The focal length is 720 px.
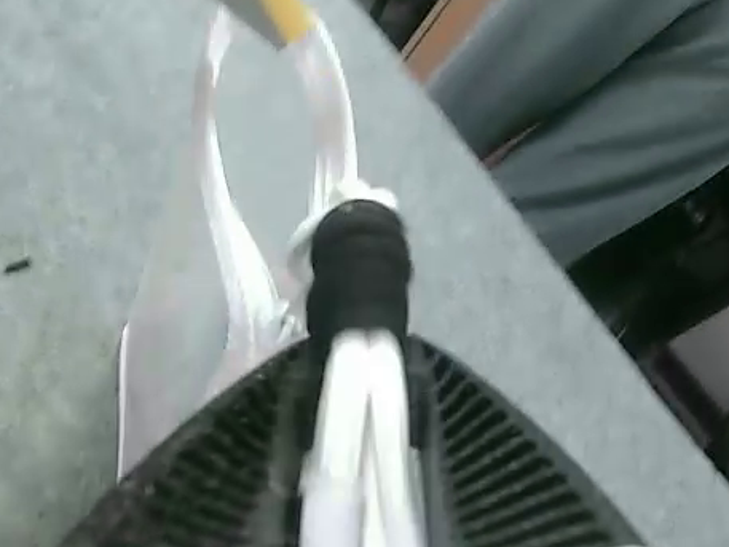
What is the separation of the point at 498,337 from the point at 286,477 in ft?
1.378

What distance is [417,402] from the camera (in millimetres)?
116

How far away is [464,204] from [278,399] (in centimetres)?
47.2

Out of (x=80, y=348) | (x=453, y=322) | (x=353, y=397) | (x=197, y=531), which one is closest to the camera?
(x=197, y=531)

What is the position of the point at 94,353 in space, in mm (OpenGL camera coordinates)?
(-126, -37, -353)

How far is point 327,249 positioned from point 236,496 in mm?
49

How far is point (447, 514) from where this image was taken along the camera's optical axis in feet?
0.299

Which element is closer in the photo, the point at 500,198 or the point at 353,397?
the point at 353,397

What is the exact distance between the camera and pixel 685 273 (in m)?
1.665

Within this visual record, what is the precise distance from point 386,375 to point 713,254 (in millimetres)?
1683

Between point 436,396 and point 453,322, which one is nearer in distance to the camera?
point 436,396

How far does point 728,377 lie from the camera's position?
172.6 centimetres

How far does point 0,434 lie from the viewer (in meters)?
0.315

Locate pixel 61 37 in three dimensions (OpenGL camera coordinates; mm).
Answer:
(-183, 144, -448)

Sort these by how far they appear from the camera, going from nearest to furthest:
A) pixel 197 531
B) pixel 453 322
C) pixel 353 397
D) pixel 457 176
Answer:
pixel 197 531 < pixel 353 397 < pixel 453 322 < pixel 457 176

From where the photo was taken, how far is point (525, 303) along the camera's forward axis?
0.540 metres

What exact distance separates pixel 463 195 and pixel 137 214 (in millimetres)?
266

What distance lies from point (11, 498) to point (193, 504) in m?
0.254

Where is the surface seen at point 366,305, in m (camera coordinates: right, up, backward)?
(0.000, -0.005, -0.123)

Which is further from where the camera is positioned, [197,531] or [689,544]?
[689,544]

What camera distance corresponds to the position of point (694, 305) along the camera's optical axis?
1.669 m

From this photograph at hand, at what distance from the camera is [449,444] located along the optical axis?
0.103 meters

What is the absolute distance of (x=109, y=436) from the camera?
13.24 inches
